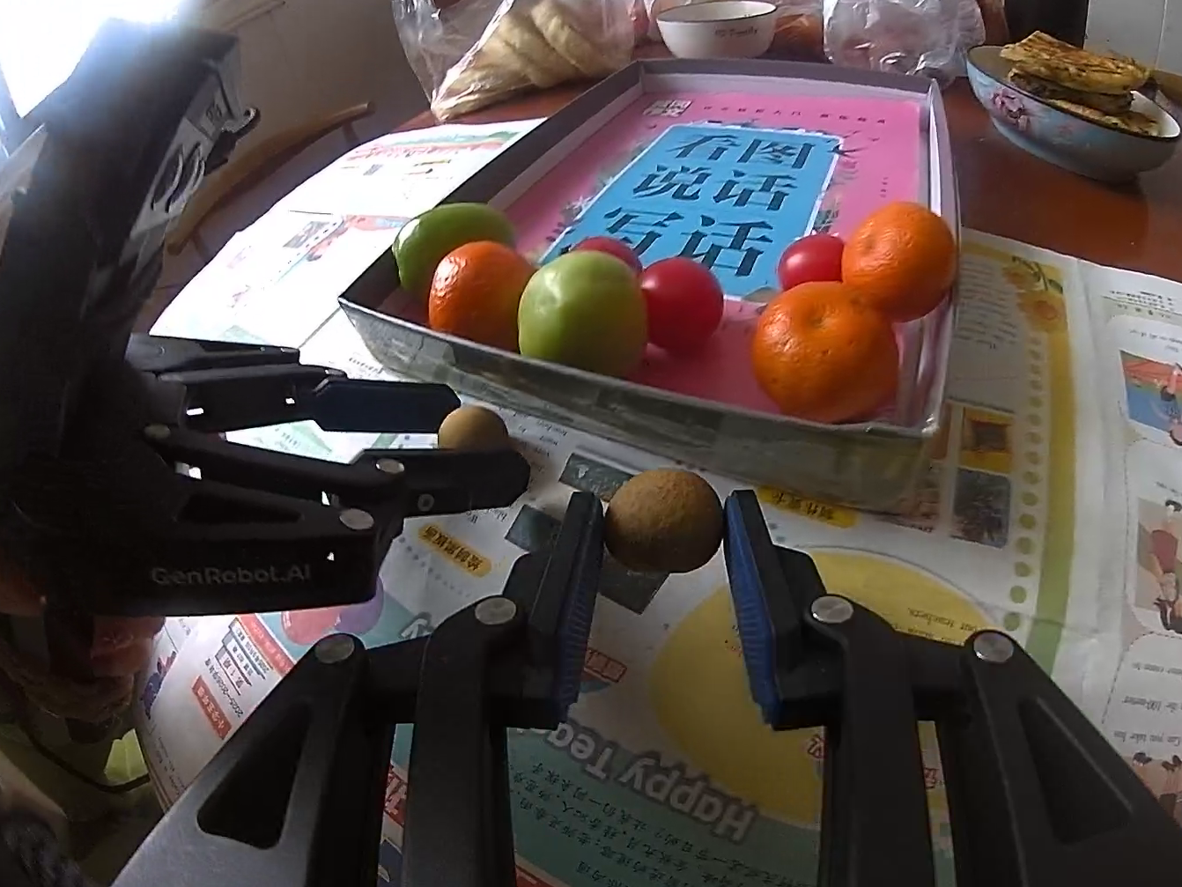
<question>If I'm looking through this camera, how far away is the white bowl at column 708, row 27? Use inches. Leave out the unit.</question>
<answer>16</answer>
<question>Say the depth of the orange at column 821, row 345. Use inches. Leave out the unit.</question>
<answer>5</answer>
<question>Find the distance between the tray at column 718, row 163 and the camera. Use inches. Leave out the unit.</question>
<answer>11</answer>
